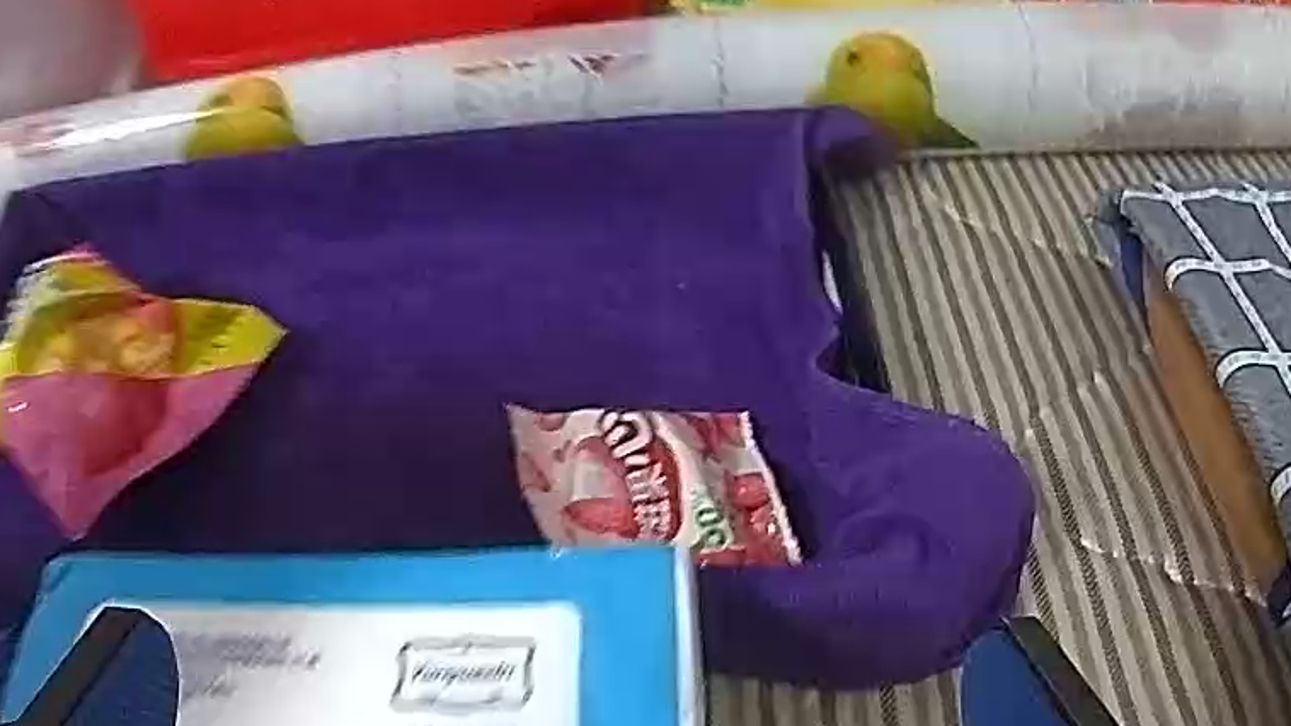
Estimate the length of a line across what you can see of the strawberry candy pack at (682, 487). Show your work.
Actual span ≈ 7.1 cm
Edge pixels: (518, 483), (778, 490)
Span in the image = √((778 − 518)² + (490 − 483)²) = 260 px
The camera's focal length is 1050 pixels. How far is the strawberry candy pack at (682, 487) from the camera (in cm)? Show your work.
Depth = focal length × actual span / span in the image = 1050 × 7.1 / 260 = 28.7 cm
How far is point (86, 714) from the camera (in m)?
0.086
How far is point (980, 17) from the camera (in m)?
0.376
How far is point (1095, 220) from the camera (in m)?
0.356
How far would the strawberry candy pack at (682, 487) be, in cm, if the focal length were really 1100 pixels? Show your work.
Depth = focal length × actual span / span in the image = 1100 × 7.1 / 260 = 30.0 cm
